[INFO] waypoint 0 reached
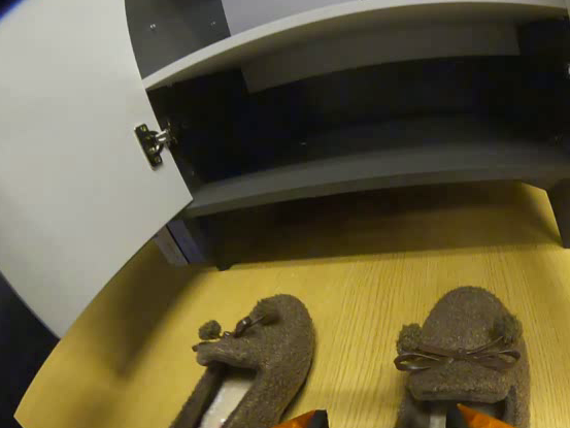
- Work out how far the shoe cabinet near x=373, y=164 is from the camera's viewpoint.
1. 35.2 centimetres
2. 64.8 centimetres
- 1.
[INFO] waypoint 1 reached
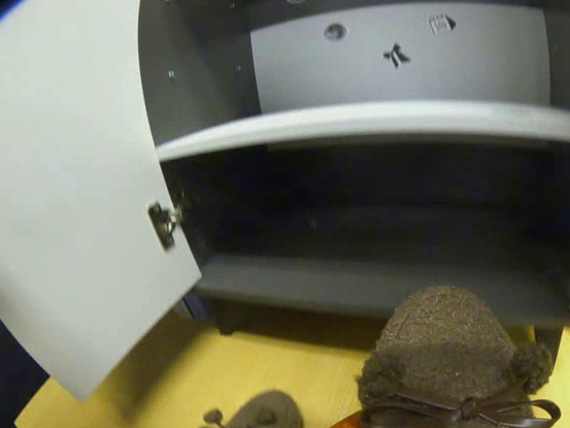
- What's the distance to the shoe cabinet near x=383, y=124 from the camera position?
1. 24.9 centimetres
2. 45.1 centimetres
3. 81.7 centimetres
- 1.
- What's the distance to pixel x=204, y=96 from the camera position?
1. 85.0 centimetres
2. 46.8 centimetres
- 2.
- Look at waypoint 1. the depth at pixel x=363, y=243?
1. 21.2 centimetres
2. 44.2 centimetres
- 2.
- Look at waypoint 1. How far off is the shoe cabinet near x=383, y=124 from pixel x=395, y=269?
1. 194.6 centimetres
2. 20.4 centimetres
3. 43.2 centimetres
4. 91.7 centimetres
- 2.
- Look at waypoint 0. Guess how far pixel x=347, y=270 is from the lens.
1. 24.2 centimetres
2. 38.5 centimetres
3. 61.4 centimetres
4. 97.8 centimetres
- 2.
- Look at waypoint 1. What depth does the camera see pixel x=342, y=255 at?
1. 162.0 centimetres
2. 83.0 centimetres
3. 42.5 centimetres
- 3.
